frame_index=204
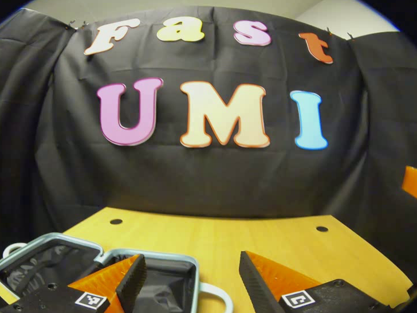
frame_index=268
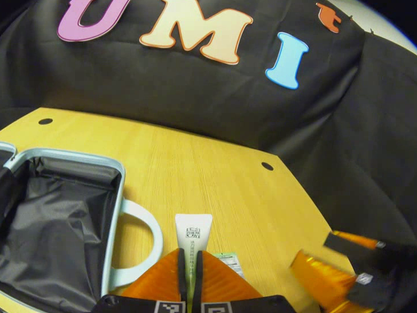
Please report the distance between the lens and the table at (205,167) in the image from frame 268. About 20 in from the camera.
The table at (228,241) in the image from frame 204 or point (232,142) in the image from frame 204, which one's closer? The table at (228,241) in the image from frame 204.
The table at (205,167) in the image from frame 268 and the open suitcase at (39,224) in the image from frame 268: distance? That's roughly 17 in.
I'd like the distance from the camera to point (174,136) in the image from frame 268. It's about 24 in away.
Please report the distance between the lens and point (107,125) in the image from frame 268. Looks like 21 in.
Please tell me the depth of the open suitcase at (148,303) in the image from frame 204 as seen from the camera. Somewhere near 8 in.
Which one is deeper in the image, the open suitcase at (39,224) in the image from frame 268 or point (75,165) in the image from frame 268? That's point (75,165) in the image from frame 268.
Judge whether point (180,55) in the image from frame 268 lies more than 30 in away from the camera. no
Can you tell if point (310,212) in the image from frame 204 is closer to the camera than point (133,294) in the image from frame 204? no
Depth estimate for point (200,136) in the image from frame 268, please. The depth is 27 in.
